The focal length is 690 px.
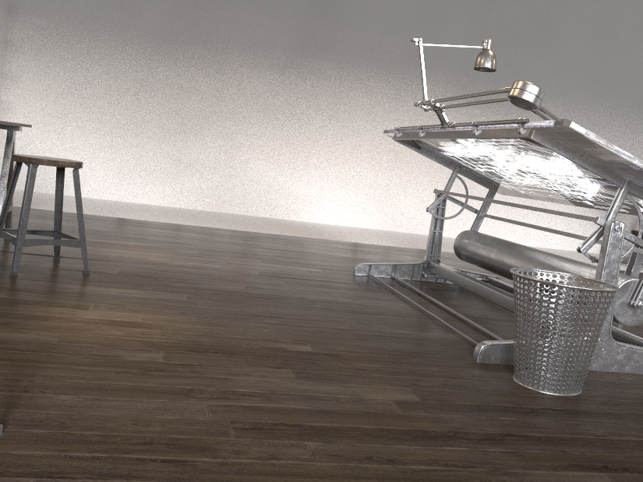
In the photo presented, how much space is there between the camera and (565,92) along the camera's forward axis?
7992 millimetres

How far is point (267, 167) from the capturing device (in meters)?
7.37

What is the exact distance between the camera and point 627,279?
2785 mm

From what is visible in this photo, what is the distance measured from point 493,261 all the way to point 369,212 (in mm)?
3961

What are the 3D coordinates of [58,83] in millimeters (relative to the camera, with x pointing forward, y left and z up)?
(6801, 2631, 1576)

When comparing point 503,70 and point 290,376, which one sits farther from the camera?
point 503,70

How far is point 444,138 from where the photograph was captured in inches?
132

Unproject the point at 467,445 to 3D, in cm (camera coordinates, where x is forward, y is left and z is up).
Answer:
(177, -37, -52)

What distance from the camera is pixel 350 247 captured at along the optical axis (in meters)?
5.69

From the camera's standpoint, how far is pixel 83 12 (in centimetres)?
676

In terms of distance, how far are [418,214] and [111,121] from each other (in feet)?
11.4

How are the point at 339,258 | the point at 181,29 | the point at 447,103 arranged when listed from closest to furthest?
the point at 339,258, the point at 181,29, the point at 447,103

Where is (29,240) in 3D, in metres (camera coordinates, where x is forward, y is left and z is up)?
(3.04, 1.30, 0.00)

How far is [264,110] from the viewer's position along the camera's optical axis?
7.28 metres

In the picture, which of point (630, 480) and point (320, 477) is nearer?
point (320, 477)

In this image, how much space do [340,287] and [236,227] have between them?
248cm

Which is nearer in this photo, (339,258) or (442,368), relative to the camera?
(442,368)

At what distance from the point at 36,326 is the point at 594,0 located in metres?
7.60

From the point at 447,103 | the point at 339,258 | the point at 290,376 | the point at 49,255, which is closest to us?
the point at 290,376

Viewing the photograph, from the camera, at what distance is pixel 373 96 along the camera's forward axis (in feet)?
24.7

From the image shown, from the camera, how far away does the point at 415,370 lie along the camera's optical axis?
2377 millimetres

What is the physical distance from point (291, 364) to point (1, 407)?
3.00 feet

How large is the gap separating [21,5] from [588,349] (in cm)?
636
